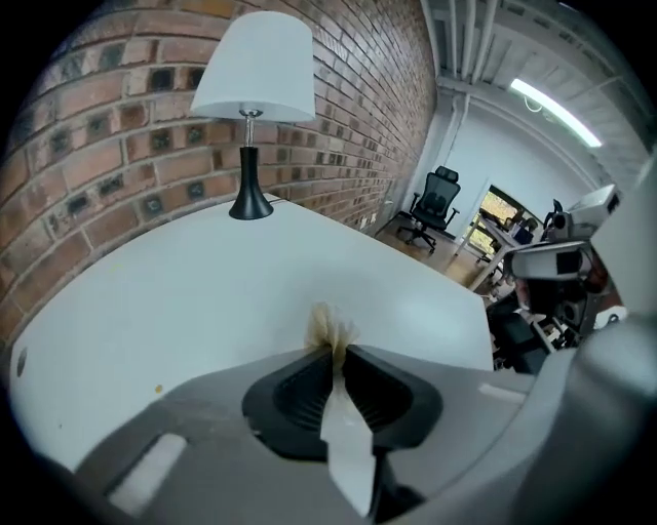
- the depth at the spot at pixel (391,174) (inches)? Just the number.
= 52.2
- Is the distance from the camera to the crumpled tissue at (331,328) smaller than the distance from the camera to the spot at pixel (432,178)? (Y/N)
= Y
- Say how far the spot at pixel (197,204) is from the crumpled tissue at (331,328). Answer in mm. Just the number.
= 394
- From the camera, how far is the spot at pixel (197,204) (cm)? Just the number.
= 27.4
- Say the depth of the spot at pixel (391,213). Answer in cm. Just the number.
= 229.1
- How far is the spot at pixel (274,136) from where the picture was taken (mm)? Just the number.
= 335
